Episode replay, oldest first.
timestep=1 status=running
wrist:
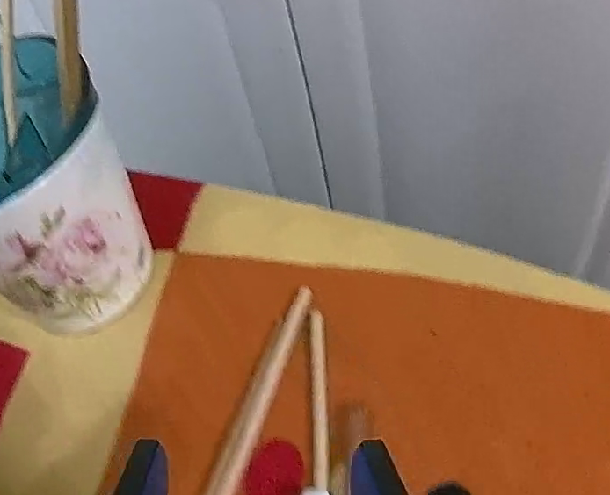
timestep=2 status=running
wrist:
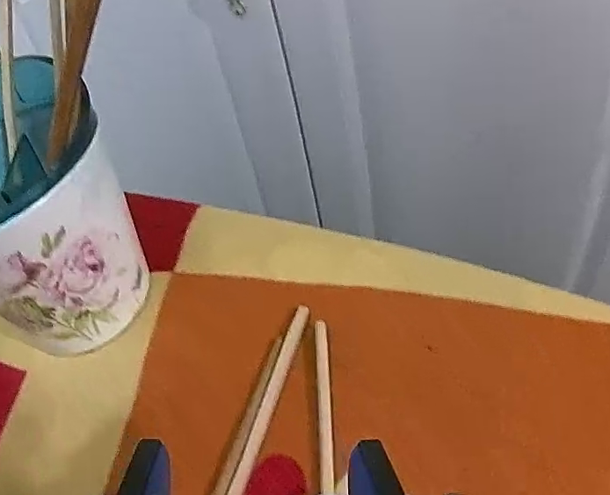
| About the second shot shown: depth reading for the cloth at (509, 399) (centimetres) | 23.9 |
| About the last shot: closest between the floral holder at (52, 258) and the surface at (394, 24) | floral holder at (52, 258) |
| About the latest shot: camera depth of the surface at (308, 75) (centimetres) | 58.6 |
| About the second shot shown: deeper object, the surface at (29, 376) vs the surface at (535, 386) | surface at (29, 376) |
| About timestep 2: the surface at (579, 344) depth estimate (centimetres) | 25.1 |
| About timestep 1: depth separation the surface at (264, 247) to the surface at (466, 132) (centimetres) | 26.4 |
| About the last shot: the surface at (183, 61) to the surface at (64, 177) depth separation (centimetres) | 39.6 |
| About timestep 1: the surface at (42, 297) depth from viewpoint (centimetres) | 26.4 |
